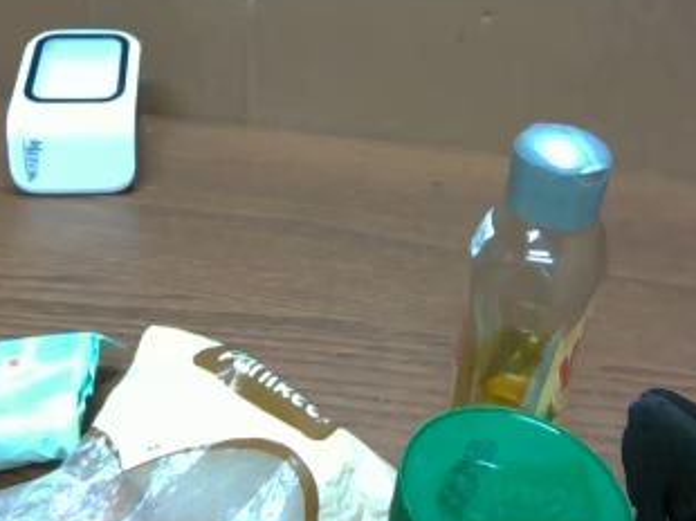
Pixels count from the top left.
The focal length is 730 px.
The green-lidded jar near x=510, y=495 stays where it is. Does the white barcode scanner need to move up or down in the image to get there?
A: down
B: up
A
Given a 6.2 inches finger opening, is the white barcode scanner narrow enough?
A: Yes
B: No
A
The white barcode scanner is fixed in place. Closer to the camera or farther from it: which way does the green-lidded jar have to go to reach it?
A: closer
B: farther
B
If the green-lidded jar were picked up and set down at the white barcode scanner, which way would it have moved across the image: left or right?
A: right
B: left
B
